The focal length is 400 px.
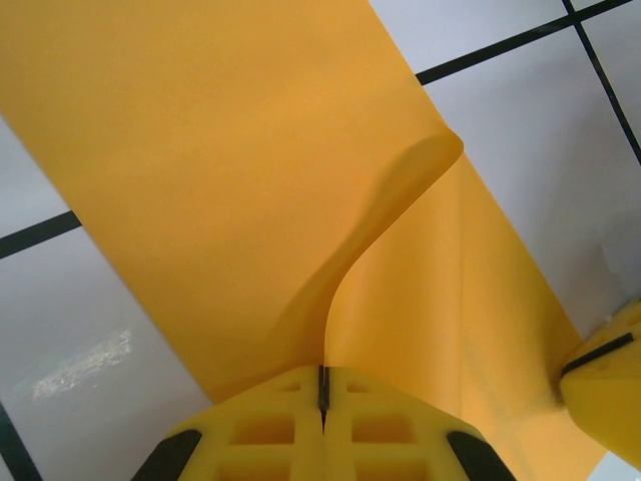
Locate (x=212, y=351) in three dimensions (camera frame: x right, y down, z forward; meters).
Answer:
(-0.024, 0.025, 0.091)

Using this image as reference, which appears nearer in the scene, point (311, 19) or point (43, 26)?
point (43, 26)

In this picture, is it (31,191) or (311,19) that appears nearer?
(31,191)

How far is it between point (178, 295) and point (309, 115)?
56 mm

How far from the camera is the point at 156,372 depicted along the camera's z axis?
87 mm

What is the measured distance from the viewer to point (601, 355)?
10.8 centimetres

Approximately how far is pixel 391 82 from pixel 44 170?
0.090 m

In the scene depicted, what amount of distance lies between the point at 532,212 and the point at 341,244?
0.066m

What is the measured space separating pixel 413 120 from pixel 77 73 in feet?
0.282

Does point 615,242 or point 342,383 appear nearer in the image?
point 342,383

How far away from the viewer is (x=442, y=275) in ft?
0.349

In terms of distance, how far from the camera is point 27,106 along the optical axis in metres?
0.085

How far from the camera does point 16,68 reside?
85mm

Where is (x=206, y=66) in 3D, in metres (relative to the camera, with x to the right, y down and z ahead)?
(-0.028, -0.044, 0.098)

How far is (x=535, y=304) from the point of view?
0.120 m

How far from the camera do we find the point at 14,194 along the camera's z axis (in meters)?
0.083

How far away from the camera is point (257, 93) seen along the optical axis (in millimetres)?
101
